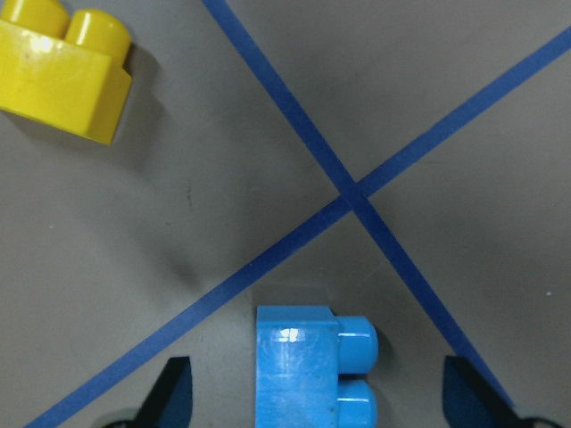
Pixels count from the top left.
Operator: Tell me how far into the scene point [375, 46] sits, measured from the camera.
Robot: About 21.7cm.
Operator: How far is point [26, 392] from me, looking through this camera?
Robot: About 21.2cm.
Operator: camera to point [188, 72] distance pls
Robot: About 21.3cm.
Operator: How far does point [498, 165] sit from point [524, 83]?
Robot: About 4.6cm.
